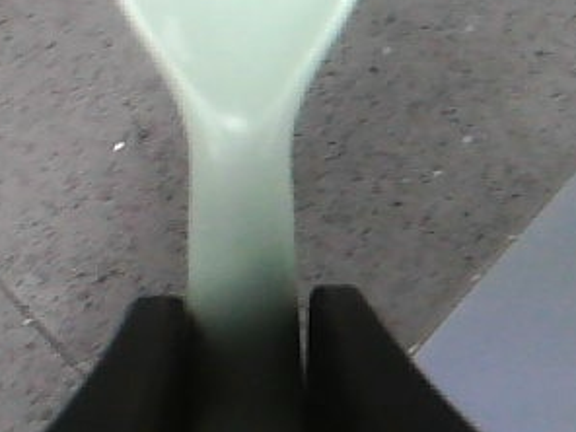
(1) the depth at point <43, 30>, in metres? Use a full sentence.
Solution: Point <43, 30> sits 0.406 metres from the camera.
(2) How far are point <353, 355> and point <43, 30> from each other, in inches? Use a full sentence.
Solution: The distance from point <353, 355> to point <43, 30> is 13.4 inches.
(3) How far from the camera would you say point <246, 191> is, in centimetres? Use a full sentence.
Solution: From the viewpoint of this photo, point <246, 191> is 11.5 centimetres away.
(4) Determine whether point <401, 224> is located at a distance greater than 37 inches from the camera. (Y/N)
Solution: N.
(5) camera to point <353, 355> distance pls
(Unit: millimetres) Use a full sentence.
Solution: Point <353, 355> lies at roughly 100 millimetres from the camera.
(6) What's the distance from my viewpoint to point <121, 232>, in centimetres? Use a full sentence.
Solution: Point <121, 232> appears at a camera distance of 38.8 centimetres.
